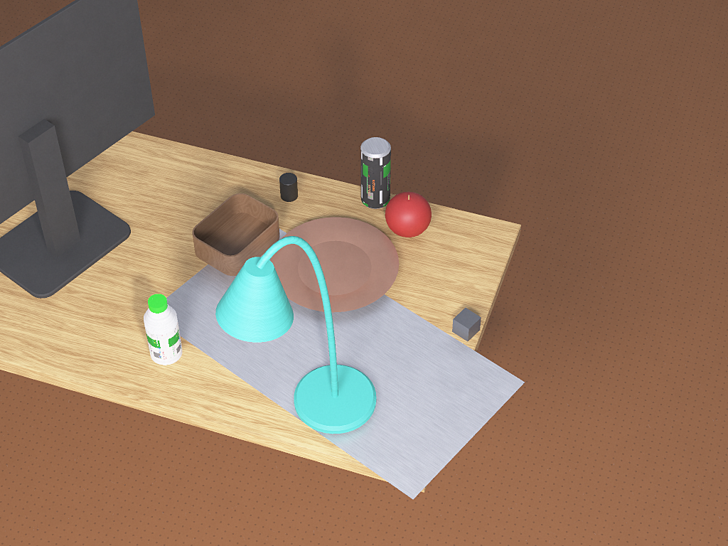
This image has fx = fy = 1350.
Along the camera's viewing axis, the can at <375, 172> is 2.4 m out.
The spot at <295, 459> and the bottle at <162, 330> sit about 1.0 m from each other.
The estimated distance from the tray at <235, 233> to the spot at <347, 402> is 0.4 m.
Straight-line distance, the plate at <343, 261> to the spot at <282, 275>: 0.1 m.
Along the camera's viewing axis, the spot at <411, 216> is 2.4 m out.
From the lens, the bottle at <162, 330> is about 2.2 m away.
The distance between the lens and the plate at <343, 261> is 2.4 m.
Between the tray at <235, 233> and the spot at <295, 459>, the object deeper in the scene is the spot at <295, 459>.
